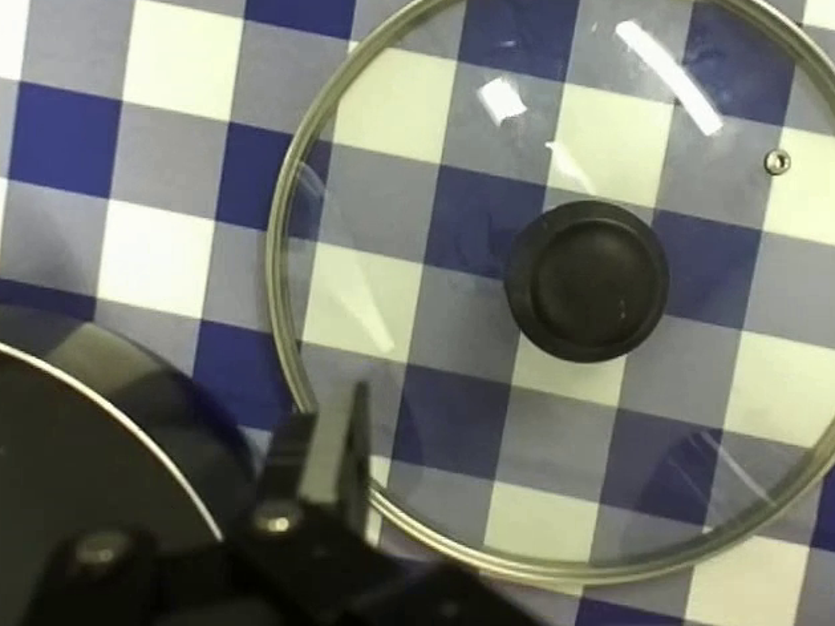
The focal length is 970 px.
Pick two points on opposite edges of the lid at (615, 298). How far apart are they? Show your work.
True span ≈ 24.5 cm
Edge pixels: (397, 14), (779, 512)
Apparent span = √((779 − 397)² + (512 − 14)²) = 628 px
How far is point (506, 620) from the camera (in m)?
0.091
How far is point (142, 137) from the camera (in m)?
0.390
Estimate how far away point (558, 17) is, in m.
0.376
